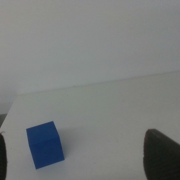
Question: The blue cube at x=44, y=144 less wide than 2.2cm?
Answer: no

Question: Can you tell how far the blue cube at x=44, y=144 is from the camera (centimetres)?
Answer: 35.9

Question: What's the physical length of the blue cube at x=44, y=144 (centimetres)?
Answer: 6.8

